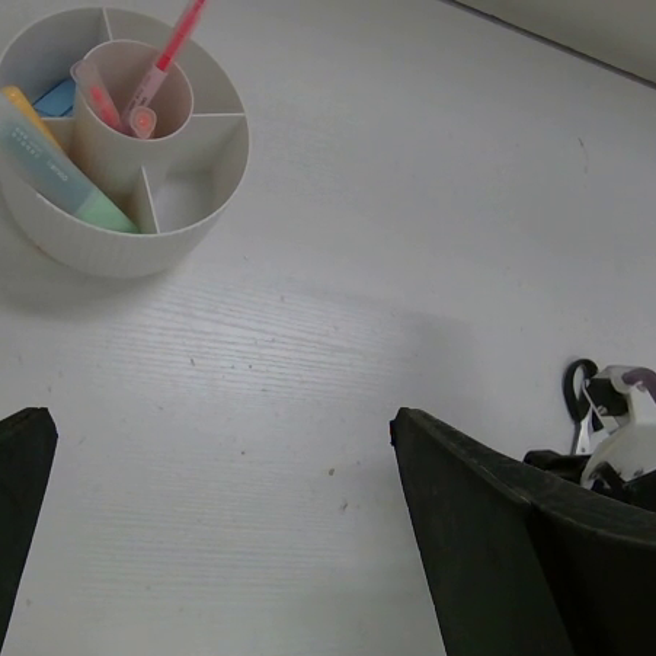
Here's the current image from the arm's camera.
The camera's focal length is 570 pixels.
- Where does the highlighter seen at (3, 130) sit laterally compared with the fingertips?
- 10.7cm to the left, more or less.
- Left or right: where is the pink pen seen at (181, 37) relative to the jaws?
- Left, I think.
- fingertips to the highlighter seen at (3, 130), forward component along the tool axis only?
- Looks like 16.9cm.
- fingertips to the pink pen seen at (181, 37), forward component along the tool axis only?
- 23.8cm in the pointing direction.
